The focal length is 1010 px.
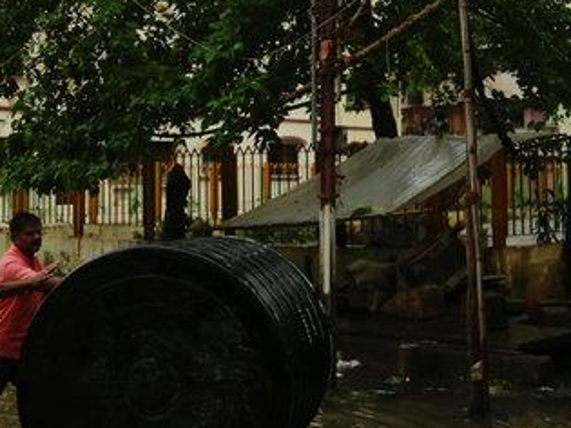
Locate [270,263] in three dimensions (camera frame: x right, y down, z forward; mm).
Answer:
(-81, 284, 5871)

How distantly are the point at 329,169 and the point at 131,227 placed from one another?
6.83 metres

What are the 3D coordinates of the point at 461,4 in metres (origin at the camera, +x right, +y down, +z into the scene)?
(1.26, -1.51, 7.13)

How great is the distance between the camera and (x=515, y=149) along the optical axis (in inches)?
441

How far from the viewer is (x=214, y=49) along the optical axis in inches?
383

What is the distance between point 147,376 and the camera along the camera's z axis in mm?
5296

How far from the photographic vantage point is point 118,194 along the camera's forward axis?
1503 centimetres

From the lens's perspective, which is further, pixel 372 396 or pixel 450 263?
pixel 450 263

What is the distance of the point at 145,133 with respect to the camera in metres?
10.3

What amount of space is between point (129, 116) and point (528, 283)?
505 cm

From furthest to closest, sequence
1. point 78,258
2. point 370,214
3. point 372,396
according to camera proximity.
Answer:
point 78,258
point 370,214
point 372,396

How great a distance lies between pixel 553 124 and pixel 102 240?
6867mm

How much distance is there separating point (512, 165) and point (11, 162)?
5875 millimetres

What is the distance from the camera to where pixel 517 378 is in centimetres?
897

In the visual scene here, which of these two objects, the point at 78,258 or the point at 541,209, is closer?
the point at 541,209

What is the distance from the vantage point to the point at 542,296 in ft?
38.9

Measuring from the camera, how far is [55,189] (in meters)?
10.9

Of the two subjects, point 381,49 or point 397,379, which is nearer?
point 397,379

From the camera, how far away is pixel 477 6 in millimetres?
11086

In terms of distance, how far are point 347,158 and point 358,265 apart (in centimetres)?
155

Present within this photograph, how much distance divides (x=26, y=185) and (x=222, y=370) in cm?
641

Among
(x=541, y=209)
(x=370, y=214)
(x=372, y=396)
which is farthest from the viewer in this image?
(x=541, y=209)

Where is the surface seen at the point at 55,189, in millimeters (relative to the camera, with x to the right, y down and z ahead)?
(-2446, -270, 10855)
